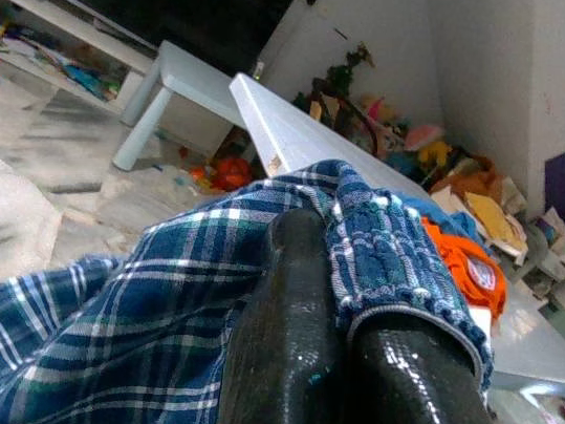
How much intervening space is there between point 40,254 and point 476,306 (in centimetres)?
110.2

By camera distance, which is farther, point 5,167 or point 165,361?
point 5,167

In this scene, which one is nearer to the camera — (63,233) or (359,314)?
(359,314)

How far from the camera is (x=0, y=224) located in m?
1.191

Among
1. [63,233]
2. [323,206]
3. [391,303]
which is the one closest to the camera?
[391,303]

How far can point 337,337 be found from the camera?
0.060 m

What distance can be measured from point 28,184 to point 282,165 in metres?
0.930

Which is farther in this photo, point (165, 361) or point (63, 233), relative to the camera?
point (63, 233)

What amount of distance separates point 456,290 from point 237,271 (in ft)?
0.179

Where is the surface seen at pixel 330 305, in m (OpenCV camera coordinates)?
(0.007, 0.014, 0.064)

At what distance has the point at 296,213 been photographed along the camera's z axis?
0.081 meters

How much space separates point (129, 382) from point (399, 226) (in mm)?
80

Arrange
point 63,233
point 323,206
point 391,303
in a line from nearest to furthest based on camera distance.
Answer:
point 391,303 < point 323,206 < point 63,233

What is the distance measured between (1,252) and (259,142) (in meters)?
0.751

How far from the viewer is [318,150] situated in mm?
994

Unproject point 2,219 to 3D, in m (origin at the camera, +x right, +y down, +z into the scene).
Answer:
(-0.773, 0.022, 1.203)

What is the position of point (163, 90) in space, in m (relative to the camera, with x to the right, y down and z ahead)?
(-0.451, -0.457, 1.627)

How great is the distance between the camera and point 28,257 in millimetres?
1165

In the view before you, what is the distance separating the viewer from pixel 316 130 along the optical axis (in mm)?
1111

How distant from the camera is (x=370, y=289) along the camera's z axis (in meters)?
0.062

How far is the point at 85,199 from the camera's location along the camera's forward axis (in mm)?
1452

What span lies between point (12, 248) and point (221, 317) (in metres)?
1.262

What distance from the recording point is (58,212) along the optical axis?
1336 millimetres
